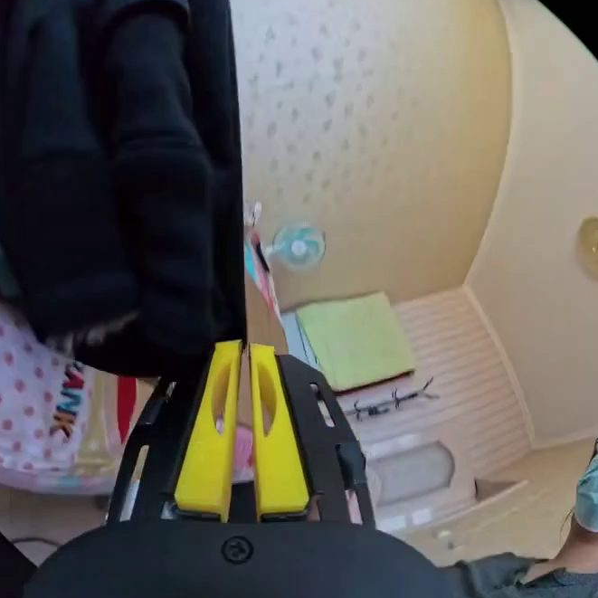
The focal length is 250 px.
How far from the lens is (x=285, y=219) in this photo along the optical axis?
1.811 meters

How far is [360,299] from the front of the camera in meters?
2.621

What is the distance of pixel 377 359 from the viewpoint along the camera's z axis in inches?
89.32

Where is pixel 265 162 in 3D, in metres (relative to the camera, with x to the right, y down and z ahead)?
(-0.170, -0.839, 1.463)

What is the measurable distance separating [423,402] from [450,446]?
0.510 metres

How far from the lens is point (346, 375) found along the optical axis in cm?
217.0

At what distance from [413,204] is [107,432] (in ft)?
7.400

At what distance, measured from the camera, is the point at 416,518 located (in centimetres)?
163.2

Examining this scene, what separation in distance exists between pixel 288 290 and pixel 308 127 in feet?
4.565

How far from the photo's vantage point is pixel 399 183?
1.756 meters

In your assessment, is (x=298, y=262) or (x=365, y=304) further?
(x=365, y=304)

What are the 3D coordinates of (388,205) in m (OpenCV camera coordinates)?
(0.697, -0.724, 1.896)

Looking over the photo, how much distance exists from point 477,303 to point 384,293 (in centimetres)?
121.7

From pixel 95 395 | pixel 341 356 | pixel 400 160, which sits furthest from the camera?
pixel 341 356

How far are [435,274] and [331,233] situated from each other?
1.414 m

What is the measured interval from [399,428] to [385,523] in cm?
89.4

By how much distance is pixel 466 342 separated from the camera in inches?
98.07

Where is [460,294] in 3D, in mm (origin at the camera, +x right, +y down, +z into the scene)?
(1968, -134, 2838)

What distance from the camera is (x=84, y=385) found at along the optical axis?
0.181 meters

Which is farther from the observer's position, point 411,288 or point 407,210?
point 411,288

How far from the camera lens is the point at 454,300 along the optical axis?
2802 mm

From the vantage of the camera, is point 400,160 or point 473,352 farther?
point 473,352

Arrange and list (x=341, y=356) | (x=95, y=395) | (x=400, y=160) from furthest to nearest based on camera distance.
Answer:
(x=341, y=356) → (x=400, y=160) → (x=95, y=395)
